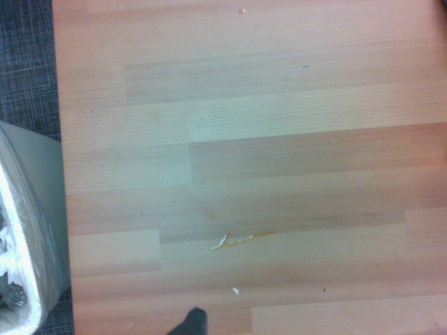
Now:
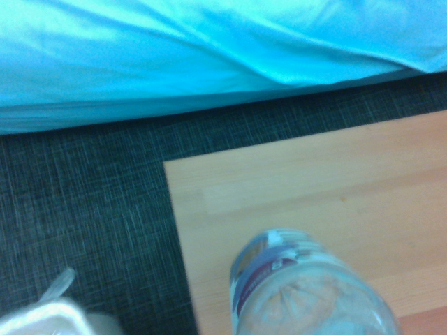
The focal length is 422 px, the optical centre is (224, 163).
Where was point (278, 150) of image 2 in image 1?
out of view
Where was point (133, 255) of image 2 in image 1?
hidden
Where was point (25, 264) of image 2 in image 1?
out of view
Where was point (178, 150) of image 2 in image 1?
hidden
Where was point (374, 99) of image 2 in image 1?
out of view
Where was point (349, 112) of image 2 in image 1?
out of view
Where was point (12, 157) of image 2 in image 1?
out of view
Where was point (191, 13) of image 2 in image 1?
out of view
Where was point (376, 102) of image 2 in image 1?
out of view
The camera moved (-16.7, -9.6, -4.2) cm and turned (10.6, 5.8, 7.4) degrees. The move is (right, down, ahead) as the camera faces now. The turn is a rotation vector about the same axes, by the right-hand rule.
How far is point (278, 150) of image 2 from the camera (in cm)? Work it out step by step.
Same point in image 1: out of view, so can't triangulate
Depth ≈ 50.4 cm
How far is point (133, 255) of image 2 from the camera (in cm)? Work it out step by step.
Same point in image 1: hidden, so can't triangulate
Depth ≈ 91.1 cm
